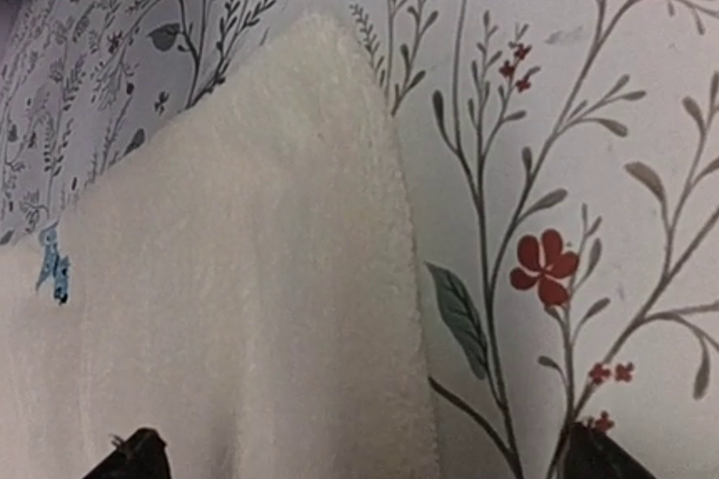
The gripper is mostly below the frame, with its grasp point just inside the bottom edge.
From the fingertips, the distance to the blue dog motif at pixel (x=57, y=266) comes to 188 millimetres.
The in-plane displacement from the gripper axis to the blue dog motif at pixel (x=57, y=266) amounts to 136 millimetres to the left and 46 millimetres down.
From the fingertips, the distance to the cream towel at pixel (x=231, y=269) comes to 76 millimetres.
